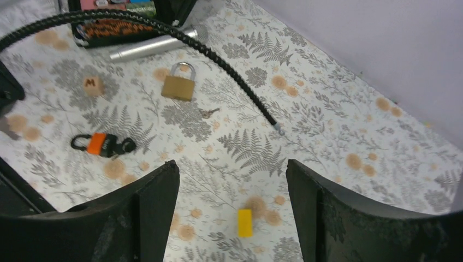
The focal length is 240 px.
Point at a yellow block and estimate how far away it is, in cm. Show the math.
Location: (245, 222)
Edge pixels: (245, 208), (245, 237)
Apparent size = 237 - 208 = 29 px
Actual size: about 5.2 cm
Depth = focal length * actual size / apparent size = 240 * 5.2 / 29 = 43.0 cm
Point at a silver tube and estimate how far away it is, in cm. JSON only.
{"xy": [150, 48], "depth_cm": 54.6}
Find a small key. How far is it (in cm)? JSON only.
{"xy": [207, 112], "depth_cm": 53.8}
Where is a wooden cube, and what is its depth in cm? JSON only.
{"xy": [93, 85], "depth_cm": 48.7}
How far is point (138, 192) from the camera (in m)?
0.088
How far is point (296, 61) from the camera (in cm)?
63.7
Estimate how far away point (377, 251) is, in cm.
5.7
